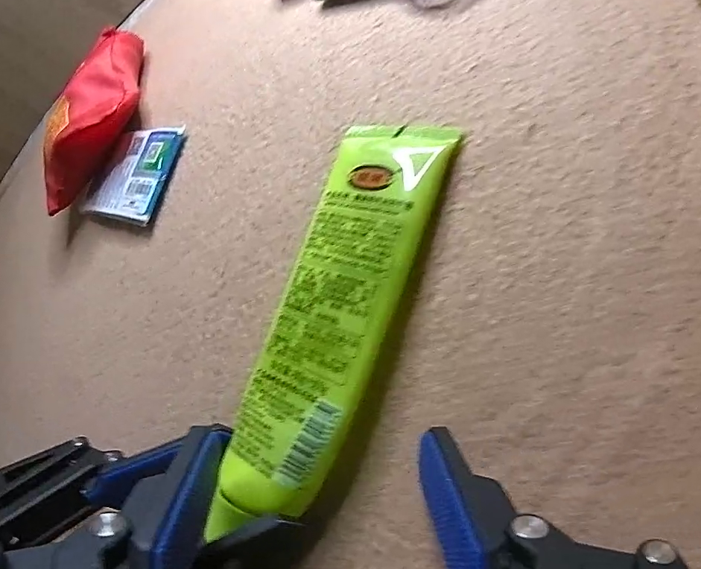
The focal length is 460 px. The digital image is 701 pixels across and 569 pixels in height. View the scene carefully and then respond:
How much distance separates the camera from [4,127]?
45.4 centimetres

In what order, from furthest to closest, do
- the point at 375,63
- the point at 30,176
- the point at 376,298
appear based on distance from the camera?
1. the point at 30,176
2. the point at 375,63
3. the point at 376,298

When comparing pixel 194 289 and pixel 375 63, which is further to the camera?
pixel 194 289

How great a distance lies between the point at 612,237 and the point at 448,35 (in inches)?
3.85

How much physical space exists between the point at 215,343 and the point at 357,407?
0.238ft

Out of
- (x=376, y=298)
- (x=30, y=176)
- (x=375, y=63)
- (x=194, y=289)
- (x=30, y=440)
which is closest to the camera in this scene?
(x=376, y=298)

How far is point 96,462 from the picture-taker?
0.14 metres

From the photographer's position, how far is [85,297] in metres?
0.26

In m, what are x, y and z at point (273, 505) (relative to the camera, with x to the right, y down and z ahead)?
(-0.022, 0.066, 0.124)

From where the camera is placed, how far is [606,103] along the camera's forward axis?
0.385ft

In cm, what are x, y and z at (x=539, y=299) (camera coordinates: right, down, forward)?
(5.2, 0.4, 11.8)

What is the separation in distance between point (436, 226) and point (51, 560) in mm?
134

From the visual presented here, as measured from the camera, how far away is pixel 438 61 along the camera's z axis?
15.4 centimetres

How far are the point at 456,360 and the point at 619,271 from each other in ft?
0.17

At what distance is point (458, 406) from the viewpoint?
124 mm

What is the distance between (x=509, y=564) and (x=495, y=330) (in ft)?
0.22

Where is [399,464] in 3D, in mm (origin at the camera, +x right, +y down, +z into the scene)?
(15, 53, 128)

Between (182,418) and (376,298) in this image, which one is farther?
(182,418)

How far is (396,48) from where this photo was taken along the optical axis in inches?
6.52

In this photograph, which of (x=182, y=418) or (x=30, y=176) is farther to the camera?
(x=30, y=176)

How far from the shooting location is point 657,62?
0.358ft

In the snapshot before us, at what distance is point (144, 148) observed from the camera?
0.800 ft

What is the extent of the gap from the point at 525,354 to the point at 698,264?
55 mm
